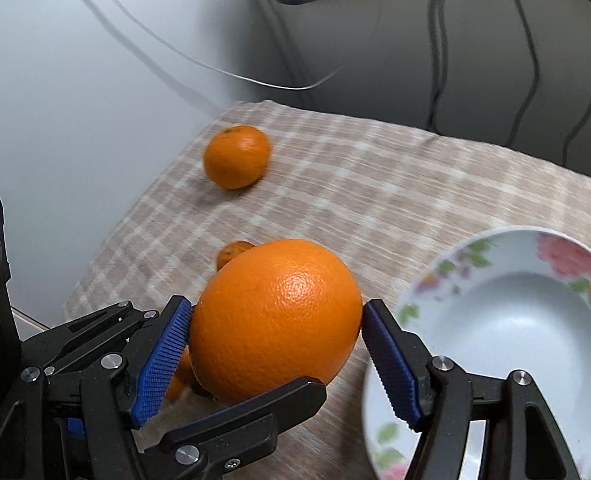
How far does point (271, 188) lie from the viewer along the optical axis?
0.293 metres

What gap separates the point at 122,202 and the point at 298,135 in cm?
26.1

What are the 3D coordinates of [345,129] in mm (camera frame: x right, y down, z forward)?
(55, -117, 302)

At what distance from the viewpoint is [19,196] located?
25.2 centimetres

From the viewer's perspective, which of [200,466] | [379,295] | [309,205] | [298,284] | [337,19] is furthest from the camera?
[337,19]

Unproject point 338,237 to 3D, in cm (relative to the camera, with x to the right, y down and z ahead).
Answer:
(3.4, -0.2, 23.4)

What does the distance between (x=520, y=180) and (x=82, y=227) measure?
50.2 cm

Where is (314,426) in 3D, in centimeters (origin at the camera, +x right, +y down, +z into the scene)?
(1.4, 11.4, 15.7)

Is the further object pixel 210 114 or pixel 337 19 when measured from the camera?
pixel 210 114

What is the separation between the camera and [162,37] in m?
0.313

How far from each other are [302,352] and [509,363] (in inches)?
5.26

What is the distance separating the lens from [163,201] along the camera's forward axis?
0.353 meters

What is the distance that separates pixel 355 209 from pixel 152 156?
0.993 ft

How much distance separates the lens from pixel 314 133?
31.9 cm

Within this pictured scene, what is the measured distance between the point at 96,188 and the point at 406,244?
376 mm

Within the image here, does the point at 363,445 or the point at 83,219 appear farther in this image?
the point at 83,219

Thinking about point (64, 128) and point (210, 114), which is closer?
point (64, 128)

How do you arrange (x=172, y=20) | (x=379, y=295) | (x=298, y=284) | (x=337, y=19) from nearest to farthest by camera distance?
1. (x=298, y=284)
2. (x=379, y=295)
3. (x=172, y=20)
4. (x=337, y=19)

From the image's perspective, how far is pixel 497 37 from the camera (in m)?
0.223

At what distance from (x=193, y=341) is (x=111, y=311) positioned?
69 millimetres

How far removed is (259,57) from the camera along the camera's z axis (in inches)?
17.50

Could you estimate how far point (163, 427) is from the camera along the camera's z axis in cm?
18.0

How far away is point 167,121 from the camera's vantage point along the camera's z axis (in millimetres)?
378
